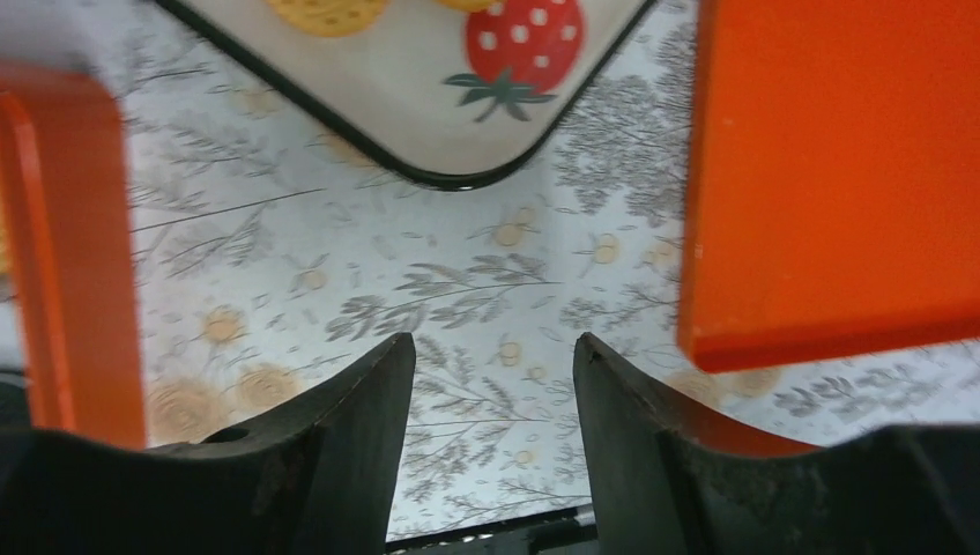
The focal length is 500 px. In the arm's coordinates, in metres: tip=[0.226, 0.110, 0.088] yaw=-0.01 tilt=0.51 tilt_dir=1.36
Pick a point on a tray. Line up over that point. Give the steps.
Tray: pixel (447, 109)
Where the gripper would land: (473, 255)
Offset right in the image ≈ -0.010 m
Offset up in the image ≈ 0.064 m
Image right, in the arm's axes = (cos(yaw), sin(yaw)) = (cos(-0.01), sin(-0.01)) = (1.000, -0.010)
Image up, in the arm's axes = (-sin(yaw), cos(yaw)) = (0.010, 1.000)
Move = offset right × image right + offset up × image up = -0.010 × (1.000, -0.010) + 0.064 × (0.010, 1.000) = (-0.009, 0.064) m
New position = tip + move = (0.226, 0.110) + (-0.009, 0.064) = (0.217, 0.174) m
Length of the move = √((-0.009)² + 0.064²) = 0.065 m
Already lined up (within 0.02 m)? 0.065 ≥ 0.02, so no
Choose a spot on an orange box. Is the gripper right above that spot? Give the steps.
Orange box: pixel (62, 164)
Where the gripper would land: (473, 255)
Offset right in the image ≈ -0.132 m
Offset up in the image ≈ 0.051 m
Image right, in the arm's axes = (cos(yaw), sin(yaw)) = (cos(-0.01), sin(-0.01)) = (1.000, -0.010)
Image up, in the arm's axes = (-sin(yaw), cos(yaw)) = (0.010, 1.000)
Move = offset right × image right + offset up × image up = -0.132 × (1.000, -0.010) + 0.051 × (0.010, 1.000) = (-0.131, 0.052) m
New position = tip + move = (0.226, 0.110) + (-0.131, 0.052) = (0.095, 0.162) m
Length of the move = √((-0.131)² + 0.052²) = 0.141 m
Lined up (within 0.02 m)? 0.141 ≥ 0.02, so no
